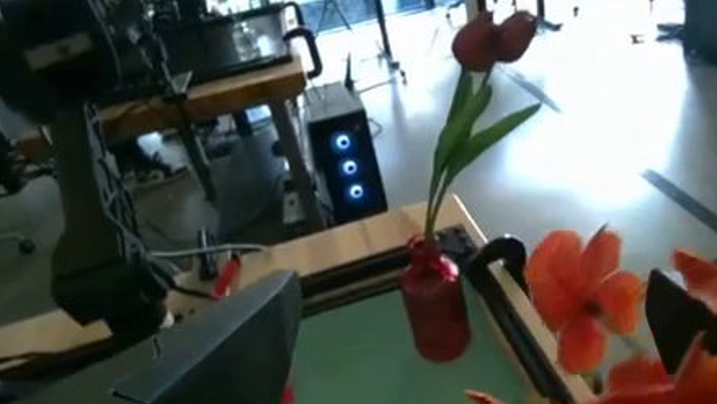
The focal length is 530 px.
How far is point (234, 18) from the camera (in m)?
2.125
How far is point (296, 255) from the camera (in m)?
0.725
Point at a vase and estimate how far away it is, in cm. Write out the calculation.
Pixel: (430, 278)
Edges: (403, 305), (462, 294)
Span in pixels = √((462 − 403)² + (305 − 294)²) = 60 px
True span ≈ 5.7 cm
Depth = focal length × true span / span in pixels = 530 × 5.7 / 60 = 50.4 cm
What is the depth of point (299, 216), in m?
1.900
